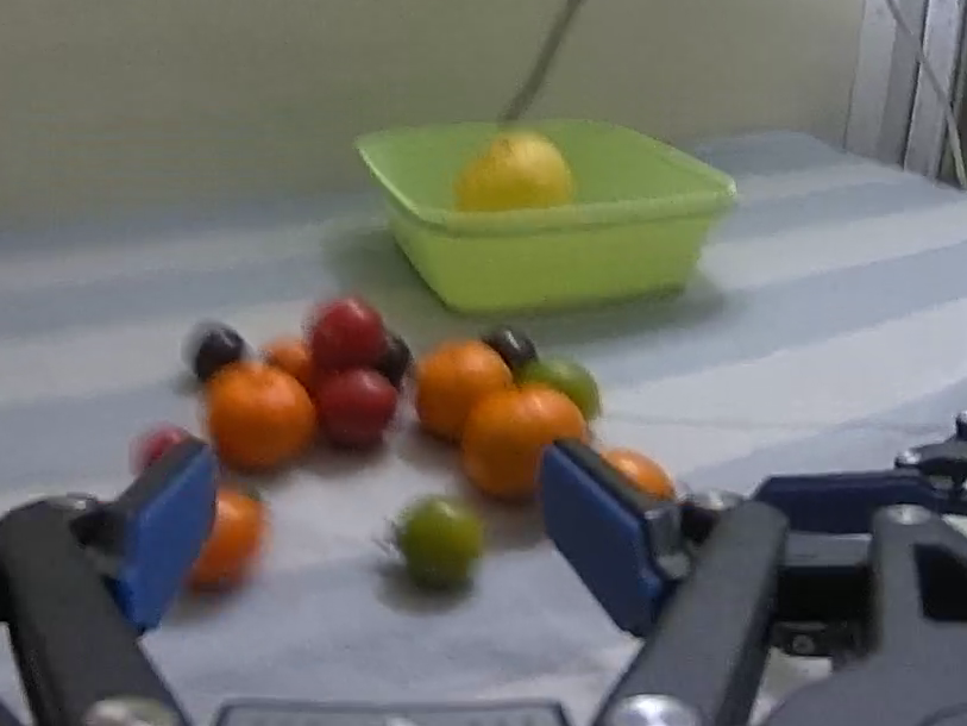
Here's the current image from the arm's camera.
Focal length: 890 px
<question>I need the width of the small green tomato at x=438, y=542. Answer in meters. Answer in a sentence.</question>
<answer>The physical width of the small green tomato at x=438, y=542 comes out to 0.026 metres.</answer>
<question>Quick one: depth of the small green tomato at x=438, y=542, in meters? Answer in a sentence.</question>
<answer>The distance between the lens and the small green tomato at x=438, y=542 is 0.245 metres.</answer>
